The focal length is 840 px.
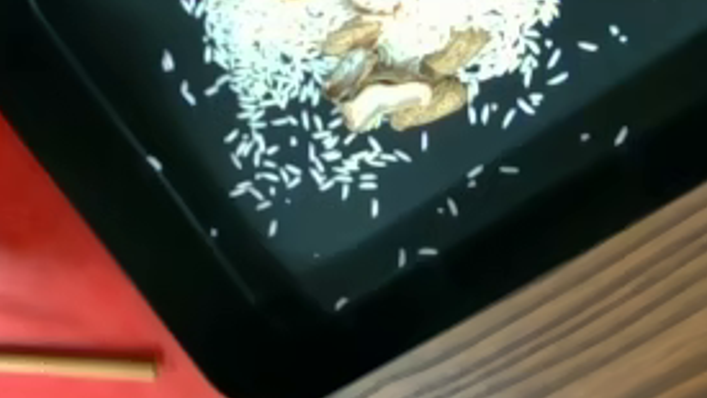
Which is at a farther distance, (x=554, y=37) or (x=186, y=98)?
(x=186, y=98)

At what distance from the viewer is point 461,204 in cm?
29.3

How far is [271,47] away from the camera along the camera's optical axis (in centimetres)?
28.1

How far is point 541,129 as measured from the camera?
27.9 cm

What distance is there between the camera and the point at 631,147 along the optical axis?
27.5cm

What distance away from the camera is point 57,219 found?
320mm

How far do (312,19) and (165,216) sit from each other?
0.292ft

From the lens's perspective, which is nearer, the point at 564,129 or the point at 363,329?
the point at 564,129

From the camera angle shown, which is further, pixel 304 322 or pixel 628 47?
pixel 304 322

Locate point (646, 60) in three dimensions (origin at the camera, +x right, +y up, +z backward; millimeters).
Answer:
(95, 45, -266)

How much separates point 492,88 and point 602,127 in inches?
1.53

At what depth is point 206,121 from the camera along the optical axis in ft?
0.971

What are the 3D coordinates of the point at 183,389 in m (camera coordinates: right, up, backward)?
(-0.066, -0.073, -0.337)

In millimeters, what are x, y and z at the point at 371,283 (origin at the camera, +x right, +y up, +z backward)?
(7, -30, -309)

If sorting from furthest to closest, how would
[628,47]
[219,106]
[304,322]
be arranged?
1. [304,322]
2. [219,106]
3. [628,47]

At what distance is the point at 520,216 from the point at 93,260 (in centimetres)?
16.1

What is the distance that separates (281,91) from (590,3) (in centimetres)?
10.7

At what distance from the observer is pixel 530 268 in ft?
0.873

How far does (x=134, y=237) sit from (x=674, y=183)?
6.90 inches

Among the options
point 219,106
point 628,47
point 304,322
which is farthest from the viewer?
point 304,322

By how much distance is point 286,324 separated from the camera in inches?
12.48

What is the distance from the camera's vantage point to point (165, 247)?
0.972ft

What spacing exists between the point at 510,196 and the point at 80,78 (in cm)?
15.7
